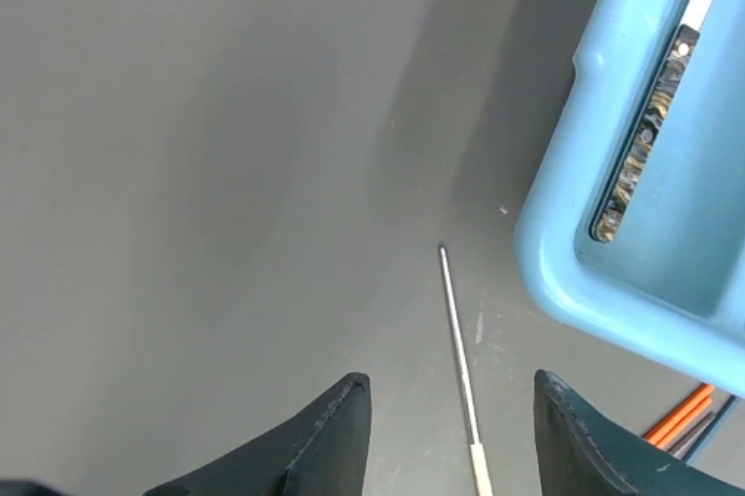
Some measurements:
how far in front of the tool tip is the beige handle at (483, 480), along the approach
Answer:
48 millimetres
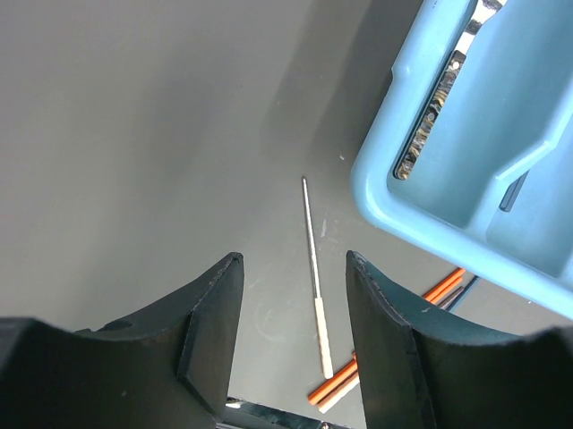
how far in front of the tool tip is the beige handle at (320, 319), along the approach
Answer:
47 millimetres
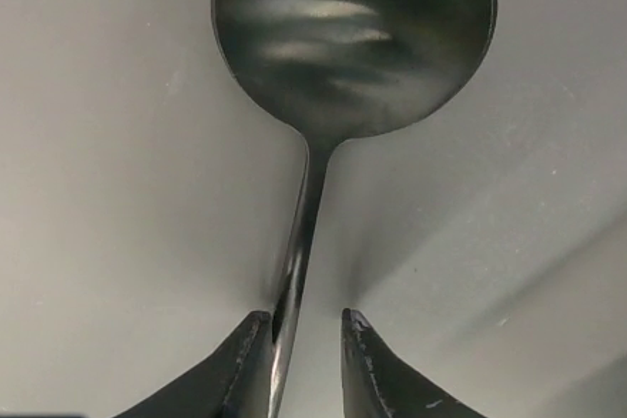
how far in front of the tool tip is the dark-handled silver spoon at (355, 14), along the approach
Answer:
18 millimetres
